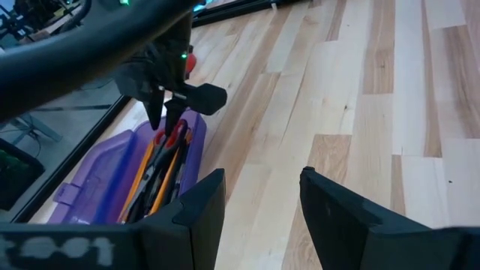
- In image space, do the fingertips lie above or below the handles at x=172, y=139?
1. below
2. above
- 1
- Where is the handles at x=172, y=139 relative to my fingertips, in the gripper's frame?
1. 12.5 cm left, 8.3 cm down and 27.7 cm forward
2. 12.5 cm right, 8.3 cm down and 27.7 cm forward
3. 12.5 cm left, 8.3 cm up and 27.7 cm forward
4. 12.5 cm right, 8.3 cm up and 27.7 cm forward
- 1
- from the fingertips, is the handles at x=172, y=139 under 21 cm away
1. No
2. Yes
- 1
